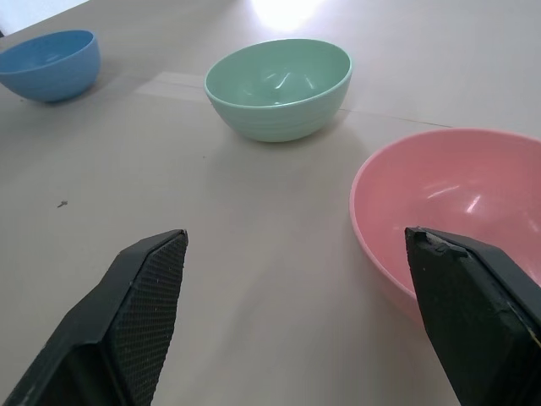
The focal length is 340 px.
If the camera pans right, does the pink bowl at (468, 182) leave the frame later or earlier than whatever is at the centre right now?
later
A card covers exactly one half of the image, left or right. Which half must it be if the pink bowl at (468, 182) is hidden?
right
